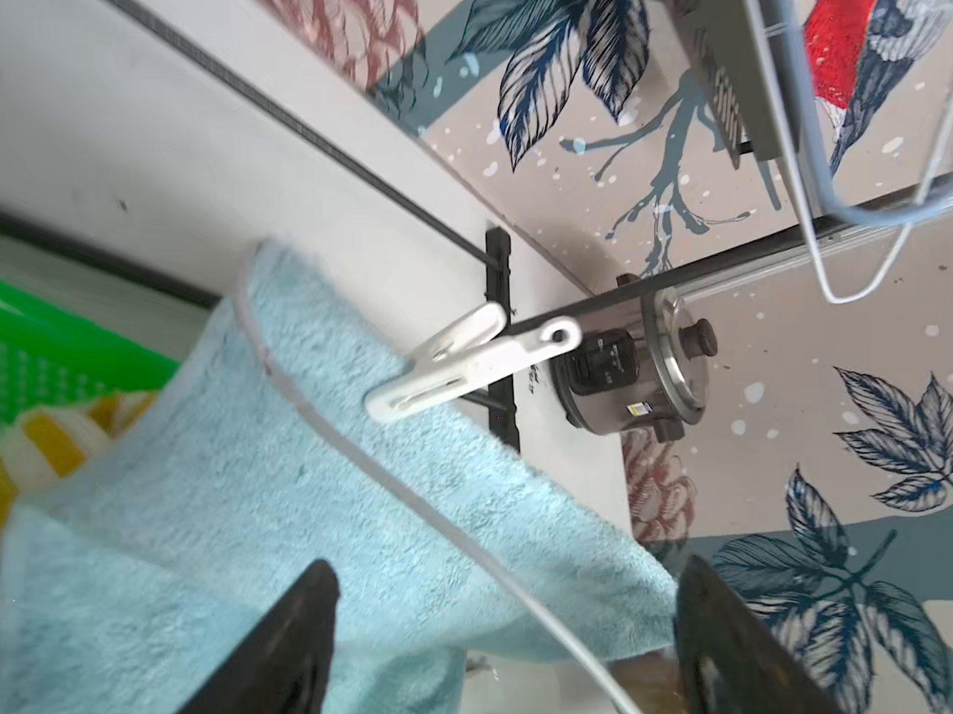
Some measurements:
Q: how to center the jaws on the white clothespin at (461, 360)? left or right, up or down, how much
A: 1.4 cm to the left, then 0.1 cm up
Q: Identify whether the light-blue towel at (151, 557) is left or right of the gripper in the image.
A: left
Q: What's the distance to the light-blue towel at (151, 557) from the camera position?
A: 14.2 cm
